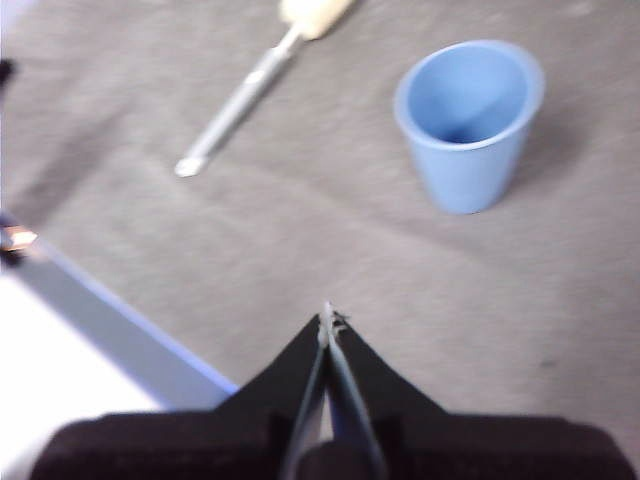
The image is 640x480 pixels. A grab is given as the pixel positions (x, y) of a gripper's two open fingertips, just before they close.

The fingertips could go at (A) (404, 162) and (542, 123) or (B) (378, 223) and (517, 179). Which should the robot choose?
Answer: A

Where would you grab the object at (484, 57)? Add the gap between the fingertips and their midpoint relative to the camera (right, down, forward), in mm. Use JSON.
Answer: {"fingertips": [[397, 127], [538, 117]], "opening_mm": 90, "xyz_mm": [92, -78, 305]}

